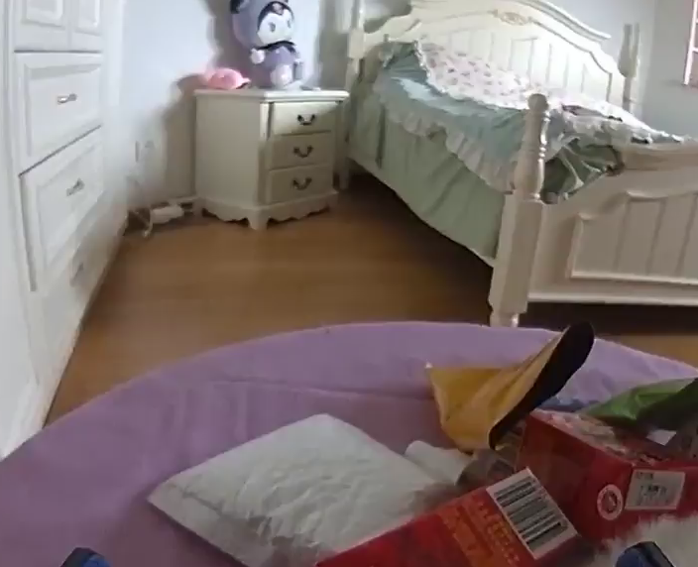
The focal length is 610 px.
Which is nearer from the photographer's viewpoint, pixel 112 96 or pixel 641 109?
pixel 112 96

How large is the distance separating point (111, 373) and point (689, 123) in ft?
12.549

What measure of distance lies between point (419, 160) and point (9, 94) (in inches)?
67.66

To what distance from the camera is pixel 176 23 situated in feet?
8.313

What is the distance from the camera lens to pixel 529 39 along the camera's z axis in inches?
135.41

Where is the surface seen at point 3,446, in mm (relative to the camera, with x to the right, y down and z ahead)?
(-534, 230, 812)

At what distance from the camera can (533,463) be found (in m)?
0.240

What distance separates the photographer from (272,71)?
2782 mm

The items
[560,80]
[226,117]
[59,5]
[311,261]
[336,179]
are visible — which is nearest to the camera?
[59,5]

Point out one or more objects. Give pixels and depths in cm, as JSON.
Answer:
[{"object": "purple-clothed table", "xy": [36, 519], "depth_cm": 24.6}]

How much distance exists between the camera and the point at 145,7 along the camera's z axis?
2381 millimetres

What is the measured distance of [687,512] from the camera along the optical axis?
0.209 metres

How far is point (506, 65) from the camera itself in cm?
345.0

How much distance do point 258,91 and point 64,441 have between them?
8.246 ft

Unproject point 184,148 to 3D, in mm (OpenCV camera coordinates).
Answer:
(-756, -648, 2755)

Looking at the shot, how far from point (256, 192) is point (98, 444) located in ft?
8.018

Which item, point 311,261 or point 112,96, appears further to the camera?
point 311,261

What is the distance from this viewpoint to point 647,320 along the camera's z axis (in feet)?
6.652
